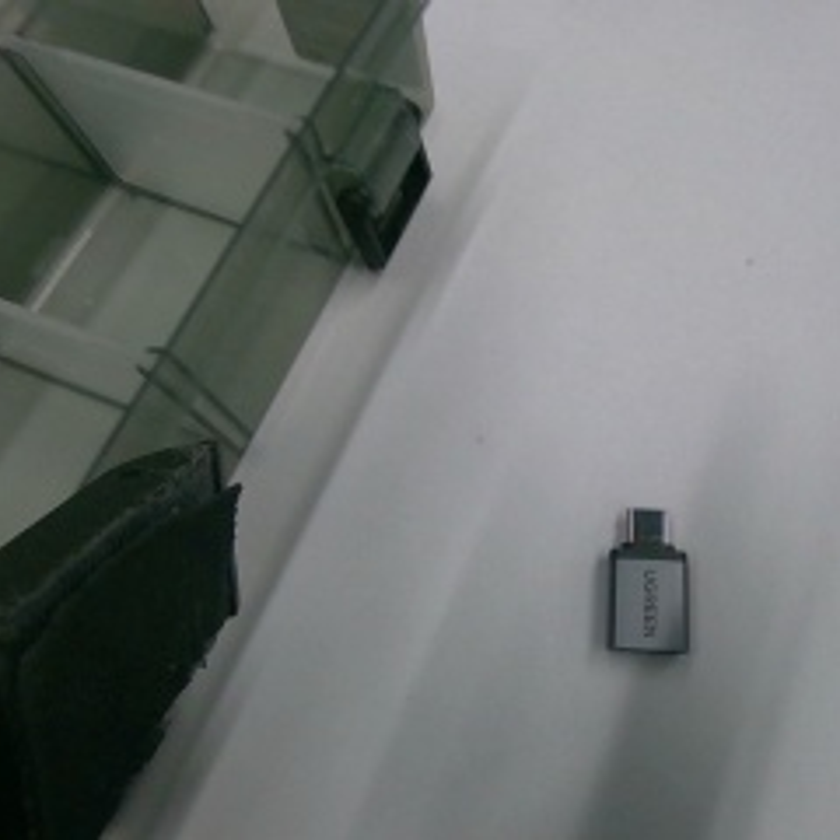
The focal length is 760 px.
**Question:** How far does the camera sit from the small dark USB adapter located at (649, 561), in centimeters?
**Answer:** 14.1

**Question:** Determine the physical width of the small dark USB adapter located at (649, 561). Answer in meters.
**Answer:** 0.014

